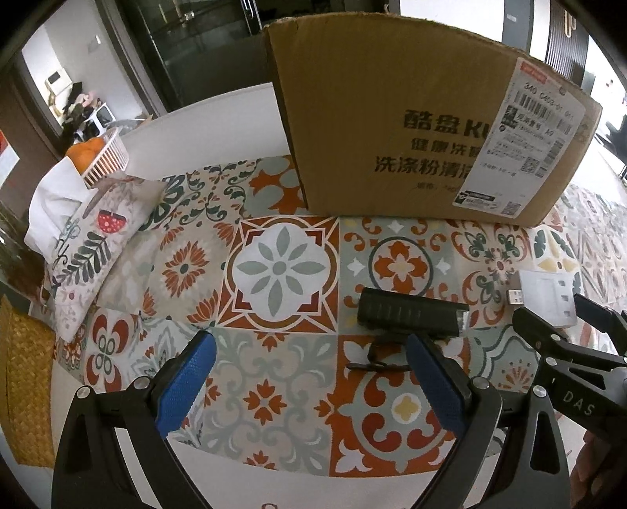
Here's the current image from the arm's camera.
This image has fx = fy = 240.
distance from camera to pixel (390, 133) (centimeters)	11.9
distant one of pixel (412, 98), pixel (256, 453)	pixel (256, 453)
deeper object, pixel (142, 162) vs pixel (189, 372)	pixel (142, 162)
